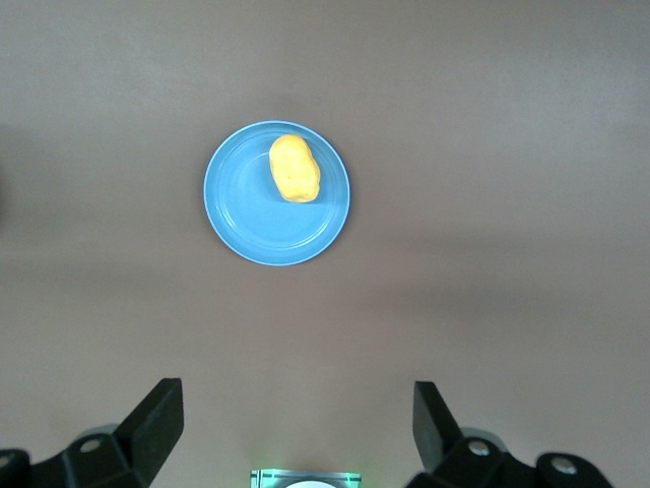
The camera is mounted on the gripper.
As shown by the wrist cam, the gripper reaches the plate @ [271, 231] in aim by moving up.
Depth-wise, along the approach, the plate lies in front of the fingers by 40.7 cm.
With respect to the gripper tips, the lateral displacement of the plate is 6.5 cm left.
